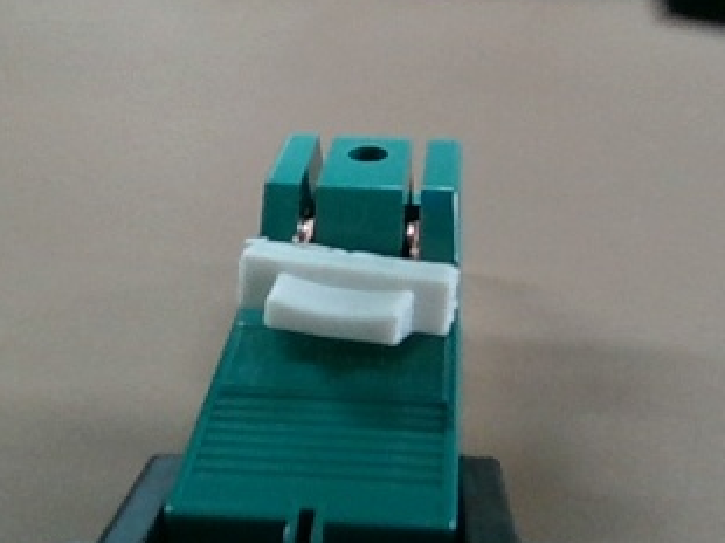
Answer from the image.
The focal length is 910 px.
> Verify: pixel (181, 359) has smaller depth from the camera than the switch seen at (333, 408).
no
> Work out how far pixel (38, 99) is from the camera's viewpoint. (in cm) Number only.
36.2
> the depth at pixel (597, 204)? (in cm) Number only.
28.3
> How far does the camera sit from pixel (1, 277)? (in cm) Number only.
24.5
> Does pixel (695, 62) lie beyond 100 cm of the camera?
no
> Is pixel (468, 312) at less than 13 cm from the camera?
no
